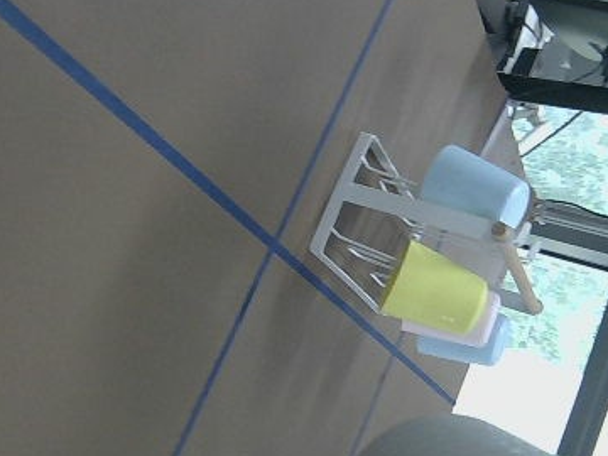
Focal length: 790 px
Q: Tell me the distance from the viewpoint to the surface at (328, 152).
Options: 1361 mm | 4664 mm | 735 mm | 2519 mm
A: 735 mm
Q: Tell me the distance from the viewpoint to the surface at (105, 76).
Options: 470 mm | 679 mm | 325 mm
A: 470 mm
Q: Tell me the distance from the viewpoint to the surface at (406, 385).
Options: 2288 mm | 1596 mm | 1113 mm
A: 1113 mm
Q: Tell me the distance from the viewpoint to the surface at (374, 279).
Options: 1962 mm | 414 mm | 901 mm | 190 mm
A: 901 mm
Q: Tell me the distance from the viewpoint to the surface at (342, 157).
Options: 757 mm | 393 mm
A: 757 mm
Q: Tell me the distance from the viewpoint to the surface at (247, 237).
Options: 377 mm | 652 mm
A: 652 mm
